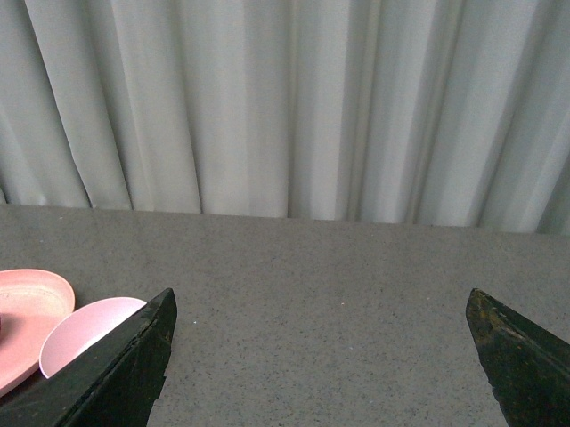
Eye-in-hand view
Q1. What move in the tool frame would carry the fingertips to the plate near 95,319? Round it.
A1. left by 24 cm / down by 25 cm / forward by 23 cm

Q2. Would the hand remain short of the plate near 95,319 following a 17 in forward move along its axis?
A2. no

